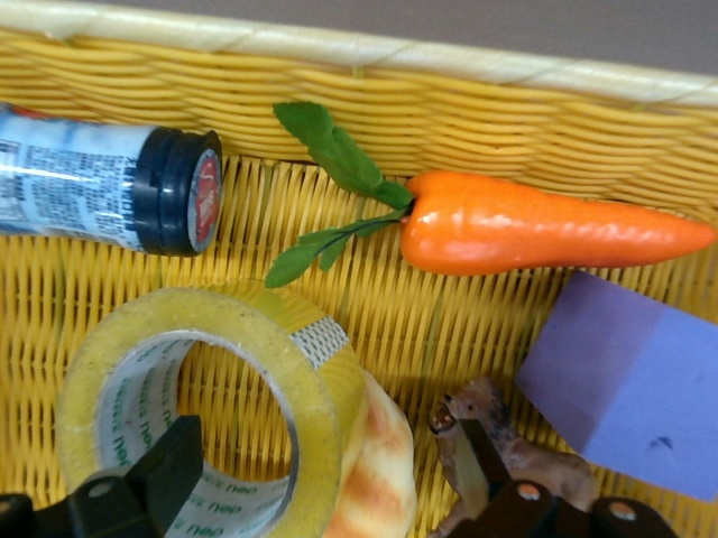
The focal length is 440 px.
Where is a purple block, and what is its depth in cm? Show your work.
Location: (619, 370)
Endpoints: (604, 465), (668, 306)
Apparent size = √((668 − 604)² + (465 − 306)²) = 171 px
True size ≈ 6.1 cm
Depth = focal length × true size / apparent size = 440 × 6.1 / 171 = 15.7 cm
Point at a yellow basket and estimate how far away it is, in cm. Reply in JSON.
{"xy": [587, 129], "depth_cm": 14.8}
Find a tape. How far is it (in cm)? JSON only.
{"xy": [118, 397], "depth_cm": 16.7}
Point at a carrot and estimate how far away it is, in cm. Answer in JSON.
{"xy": [467, 224], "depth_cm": 16.6}
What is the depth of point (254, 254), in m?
0.200
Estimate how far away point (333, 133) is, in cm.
15.3
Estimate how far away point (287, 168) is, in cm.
19.2
